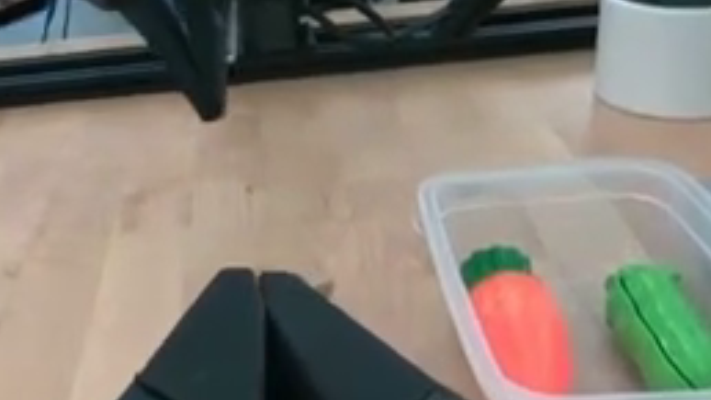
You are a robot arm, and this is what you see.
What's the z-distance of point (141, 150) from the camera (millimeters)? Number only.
620
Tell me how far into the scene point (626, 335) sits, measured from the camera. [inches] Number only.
15.1
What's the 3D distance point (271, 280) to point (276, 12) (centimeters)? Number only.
63.7
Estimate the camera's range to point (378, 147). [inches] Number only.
23.7
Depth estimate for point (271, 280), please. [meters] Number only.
0.107
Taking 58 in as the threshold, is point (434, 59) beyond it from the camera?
No
